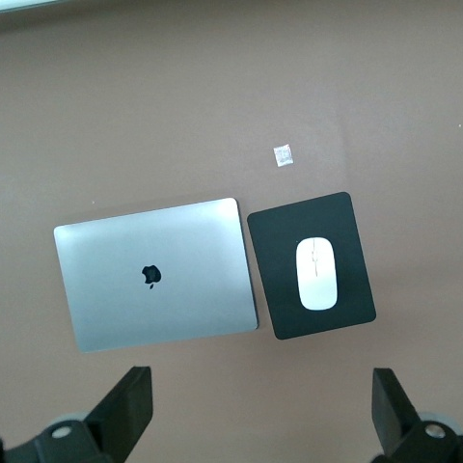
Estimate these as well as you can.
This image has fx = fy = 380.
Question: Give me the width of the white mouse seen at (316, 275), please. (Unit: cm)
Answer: 5.7 centimeters.

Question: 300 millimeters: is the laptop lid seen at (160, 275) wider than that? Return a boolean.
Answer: False

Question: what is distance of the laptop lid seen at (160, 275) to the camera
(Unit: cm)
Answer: 59.1 centimeters.

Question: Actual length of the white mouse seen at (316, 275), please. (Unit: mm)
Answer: 112 millimeters.

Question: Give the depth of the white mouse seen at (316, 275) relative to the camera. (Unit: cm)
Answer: 56.9 centimeters.

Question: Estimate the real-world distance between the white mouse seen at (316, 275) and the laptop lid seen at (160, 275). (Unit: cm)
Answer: 24.6 centimeters.

